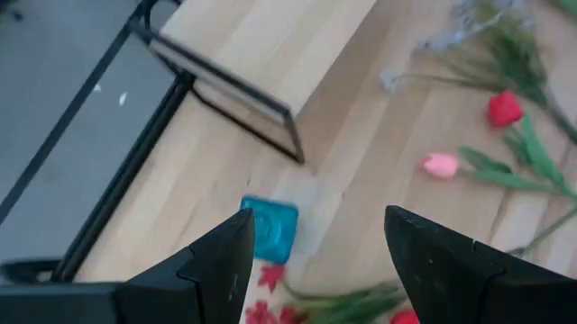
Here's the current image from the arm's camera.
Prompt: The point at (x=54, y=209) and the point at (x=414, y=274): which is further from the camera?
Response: the point at (x=54, y=209)

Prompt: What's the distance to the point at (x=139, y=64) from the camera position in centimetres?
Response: about 150 centimeters

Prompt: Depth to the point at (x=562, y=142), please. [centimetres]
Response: about 39 centimeters

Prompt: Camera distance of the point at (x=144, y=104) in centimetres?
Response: about 144 centimeters

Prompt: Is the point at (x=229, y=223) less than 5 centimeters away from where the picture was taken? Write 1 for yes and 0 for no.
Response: 0

